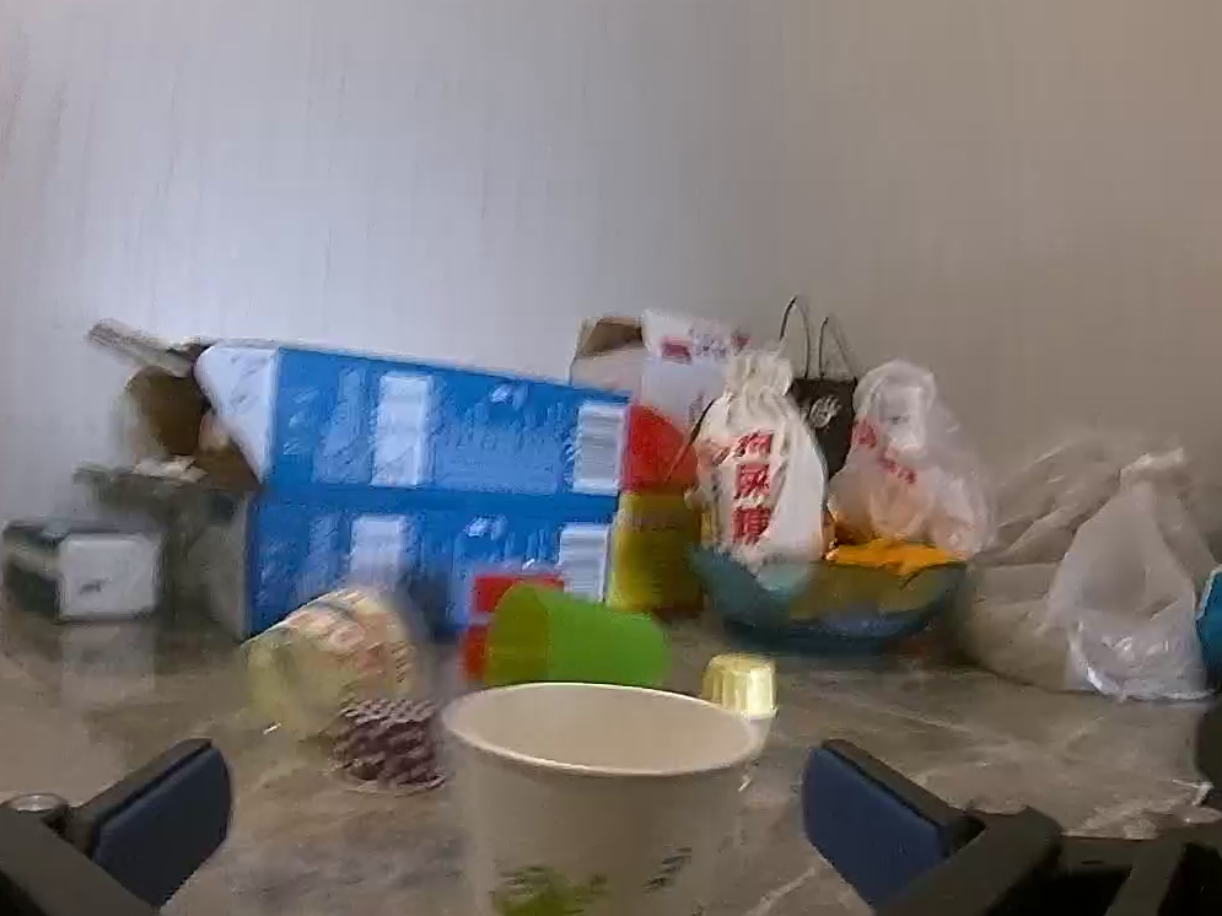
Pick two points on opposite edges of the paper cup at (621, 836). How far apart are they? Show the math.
Actual size: about 5.8 cm
Opposite edges: (463, 852), (735, 826)
Size in pixels = sqrt((735 - 463)^2 + (852 - 826)^2) = 273 px
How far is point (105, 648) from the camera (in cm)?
54.4
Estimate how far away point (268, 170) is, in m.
0.807
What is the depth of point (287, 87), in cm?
80.5
